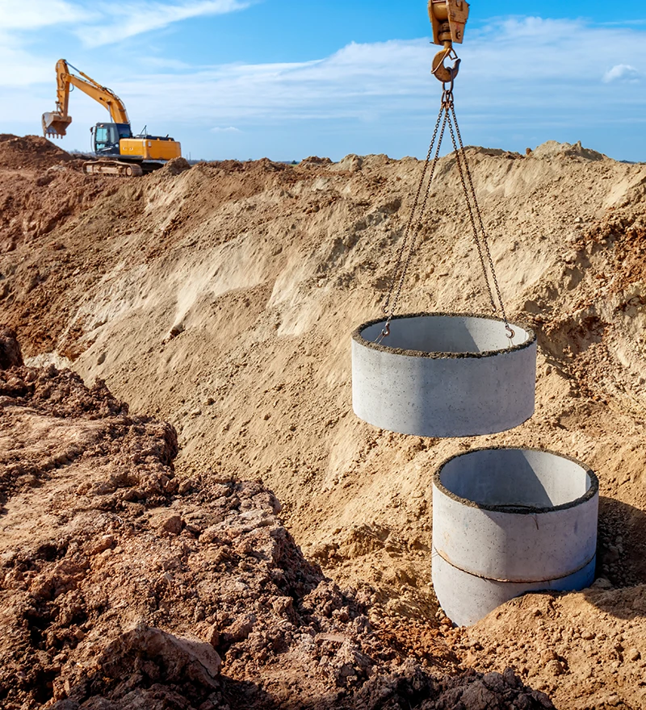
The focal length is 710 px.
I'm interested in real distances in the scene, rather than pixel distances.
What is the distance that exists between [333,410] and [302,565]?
7.24 m

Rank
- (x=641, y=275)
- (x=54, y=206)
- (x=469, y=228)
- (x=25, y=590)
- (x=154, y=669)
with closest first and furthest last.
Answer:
(x=154, y=669)
(x=25, y=590)
(x=641, y=275)
(x=469, y=228)
(x=54, y=206)

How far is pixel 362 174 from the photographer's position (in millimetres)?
18766

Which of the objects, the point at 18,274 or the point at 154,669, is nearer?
the point at 154,669

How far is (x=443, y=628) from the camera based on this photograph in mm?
7594

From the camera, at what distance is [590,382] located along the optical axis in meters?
11.3

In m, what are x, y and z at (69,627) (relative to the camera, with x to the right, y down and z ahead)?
(-1.44, 1.55, 4.06)

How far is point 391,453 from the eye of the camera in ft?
36.0

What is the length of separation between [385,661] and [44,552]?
89.0 inches

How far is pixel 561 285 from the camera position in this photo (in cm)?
1273

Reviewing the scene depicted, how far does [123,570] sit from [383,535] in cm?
530

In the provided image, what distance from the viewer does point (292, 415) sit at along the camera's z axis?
12.7 metres

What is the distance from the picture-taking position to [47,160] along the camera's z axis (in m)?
32.9

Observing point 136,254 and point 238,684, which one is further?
point 136,254

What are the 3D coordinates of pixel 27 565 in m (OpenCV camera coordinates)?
(-1.85, 1.32, 4.48)

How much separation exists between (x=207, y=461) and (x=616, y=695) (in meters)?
8.24

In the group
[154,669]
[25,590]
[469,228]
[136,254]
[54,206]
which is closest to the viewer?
[154,669]

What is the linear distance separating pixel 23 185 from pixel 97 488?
80.9 ft

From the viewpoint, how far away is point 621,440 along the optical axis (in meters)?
9.38

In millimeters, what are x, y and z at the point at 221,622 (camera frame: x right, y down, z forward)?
(-586, 1547, 4129)

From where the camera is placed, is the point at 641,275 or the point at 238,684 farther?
the point at 641,275

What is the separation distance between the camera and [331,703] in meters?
3.62

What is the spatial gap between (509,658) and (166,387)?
986 centimetres
